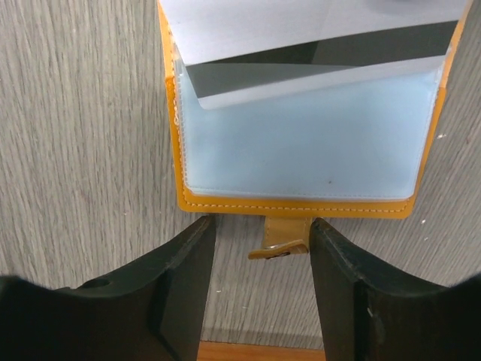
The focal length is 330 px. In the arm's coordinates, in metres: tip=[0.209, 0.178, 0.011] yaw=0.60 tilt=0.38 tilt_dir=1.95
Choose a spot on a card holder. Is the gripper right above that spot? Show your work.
Card holder: pixel (309, 153)
Where the gripper would land: (260, 223)
Offset right in the image: about 0.019 m
Offset up in the image: about 0.037 m
Image right, in the arm's axes = (cos(yaw), sin(yaw)) = (cos(0.60), sin(0.60)) = (0.825, 0.565)
Image up, in the arm's axes = (-sin(yaw), cos(yaw)) = (-0.565, 0.825)
Move = offset right * image right + offset up * image up = 0.019 * (0.825, 0.565) + 0.037 * (-0.565, 0.825) = (-0.005, 0.041) m
New position = tip + move = (0.209, 0.178) + (-0.005, 0.041) = (0.204, 0.219) m
Length of the move = sqrt((-0.005)^2 + 0.041^2) = 0.041 m
Lined up (within 0.02 m)? 0.041 >= 0.02, so no
